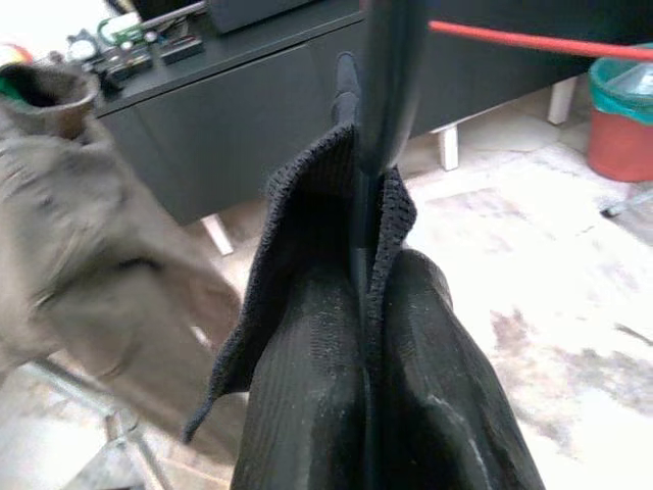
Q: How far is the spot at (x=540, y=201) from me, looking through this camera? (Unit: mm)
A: About 1036 millimeters.
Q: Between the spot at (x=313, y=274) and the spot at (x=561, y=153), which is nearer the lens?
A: The spot at (x=313, y=274).
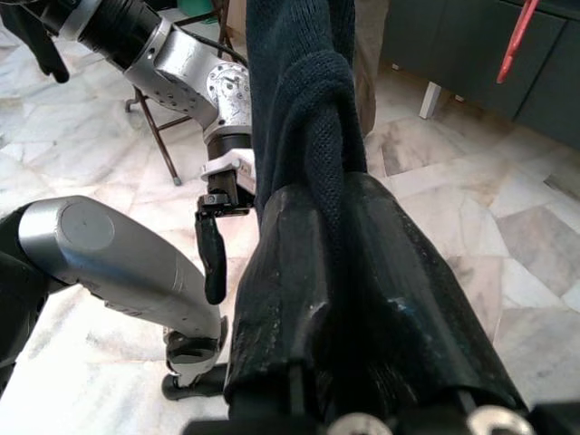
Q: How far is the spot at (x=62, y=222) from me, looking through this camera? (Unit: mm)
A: About 326 millimeters.
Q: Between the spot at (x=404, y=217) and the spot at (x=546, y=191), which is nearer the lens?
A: The spot at (x=404, y=217).
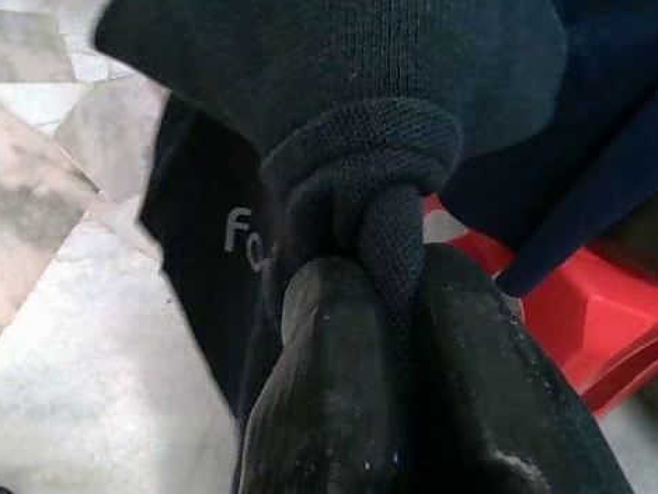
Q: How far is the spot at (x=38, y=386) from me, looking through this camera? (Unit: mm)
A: About 696 millimeters.
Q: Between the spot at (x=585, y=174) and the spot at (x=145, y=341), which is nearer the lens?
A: The spot at (x=585, y=174).
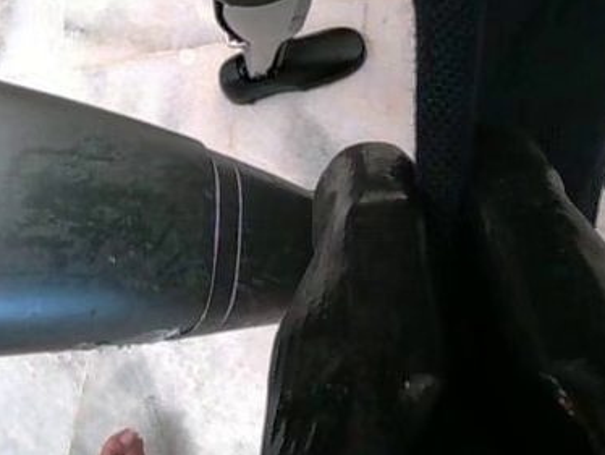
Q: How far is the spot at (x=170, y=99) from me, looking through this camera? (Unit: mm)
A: About 827 millimeters.
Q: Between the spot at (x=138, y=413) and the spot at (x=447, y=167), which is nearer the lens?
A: The spot at (x=447, y=167).
